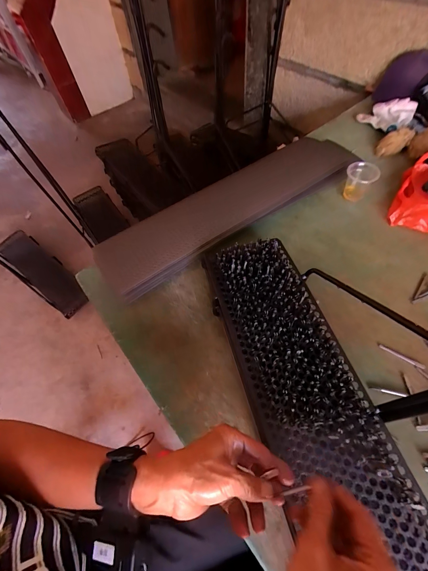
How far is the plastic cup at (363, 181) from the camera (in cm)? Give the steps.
Endpoints: (357, 161), (357, 200)
Physical size ≈ 8.9 cm
Apparent size = 200 - 161 = 39 px
Focal length ≈ 270 px
Distance = focal length · physical size / apparent size = 270 · 8.9 / 39 = 61.6 cm
